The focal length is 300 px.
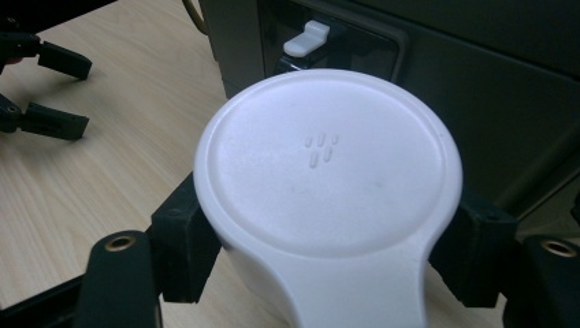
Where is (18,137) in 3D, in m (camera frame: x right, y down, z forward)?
(-0.240, -0.023, 0.262)

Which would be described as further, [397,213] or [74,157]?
[74,157]

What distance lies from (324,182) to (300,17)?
0.106 metres

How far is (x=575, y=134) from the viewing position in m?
0.096

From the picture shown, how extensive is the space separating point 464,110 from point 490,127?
11 millimetres

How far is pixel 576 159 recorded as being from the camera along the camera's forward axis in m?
0.102

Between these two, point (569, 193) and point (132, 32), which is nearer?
point (569, 193)

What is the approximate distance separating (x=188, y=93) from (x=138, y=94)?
0.163 feet

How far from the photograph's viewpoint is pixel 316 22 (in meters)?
0.135

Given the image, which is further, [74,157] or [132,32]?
[132,32]

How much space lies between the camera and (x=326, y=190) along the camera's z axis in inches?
2.67

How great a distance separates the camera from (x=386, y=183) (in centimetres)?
6.8

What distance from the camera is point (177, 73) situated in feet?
1.030

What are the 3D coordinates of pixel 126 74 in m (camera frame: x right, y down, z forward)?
(-0.174, -0.095, 0.316)

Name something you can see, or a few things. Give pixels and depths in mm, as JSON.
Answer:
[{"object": "white toggle", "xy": [305, 37], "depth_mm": 133}, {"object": "white cap", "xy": [327, 160], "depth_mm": 73}]

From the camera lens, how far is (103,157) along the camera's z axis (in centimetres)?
24.4

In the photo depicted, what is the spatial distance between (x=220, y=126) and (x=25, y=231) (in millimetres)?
215

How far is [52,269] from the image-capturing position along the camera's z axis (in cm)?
18.8
